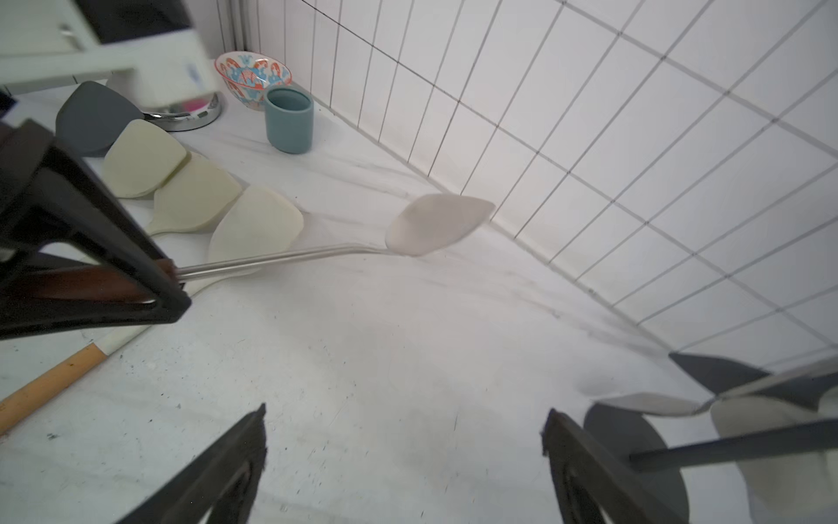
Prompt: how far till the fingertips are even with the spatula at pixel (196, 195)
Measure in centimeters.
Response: About 29.8 cm.

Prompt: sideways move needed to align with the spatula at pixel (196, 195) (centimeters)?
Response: Left: 26.7 cm.

